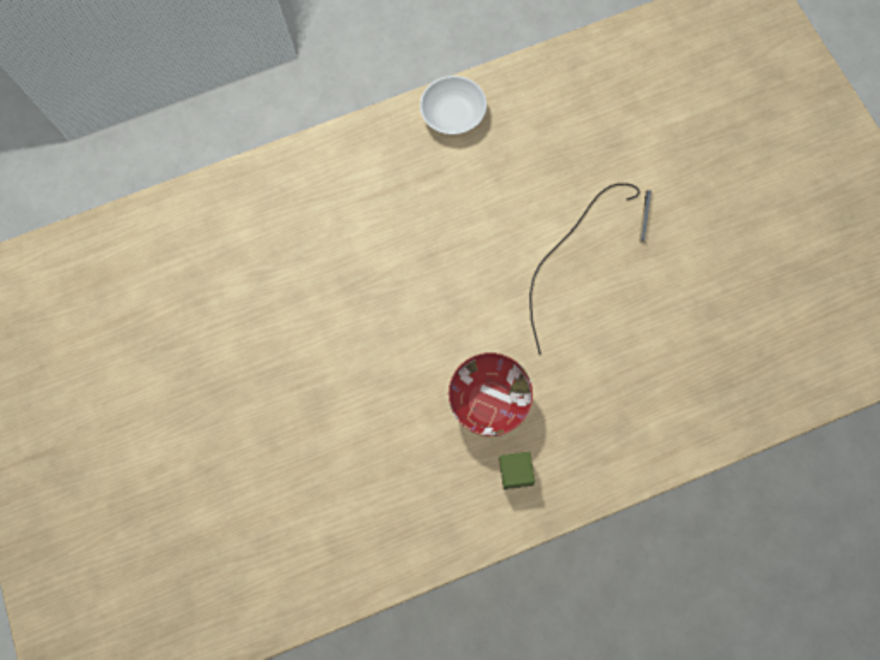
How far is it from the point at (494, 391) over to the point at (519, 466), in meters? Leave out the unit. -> 0.12
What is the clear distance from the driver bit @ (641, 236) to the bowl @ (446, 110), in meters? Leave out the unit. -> 0.26
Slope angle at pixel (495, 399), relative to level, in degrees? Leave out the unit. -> 0
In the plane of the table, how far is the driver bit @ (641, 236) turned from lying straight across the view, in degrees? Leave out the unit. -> 79
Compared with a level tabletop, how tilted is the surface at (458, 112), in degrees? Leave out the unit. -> 0
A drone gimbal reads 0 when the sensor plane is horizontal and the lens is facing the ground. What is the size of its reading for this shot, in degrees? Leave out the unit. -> 18
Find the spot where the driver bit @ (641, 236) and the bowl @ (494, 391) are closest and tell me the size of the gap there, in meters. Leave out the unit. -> 0.26
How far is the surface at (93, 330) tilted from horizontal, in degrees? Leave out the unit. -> 0
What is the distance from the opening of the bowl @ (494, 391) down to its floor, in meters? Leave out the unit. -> 0.05
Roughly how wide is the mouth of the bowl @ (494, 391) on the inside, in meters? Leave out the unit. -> 0.11
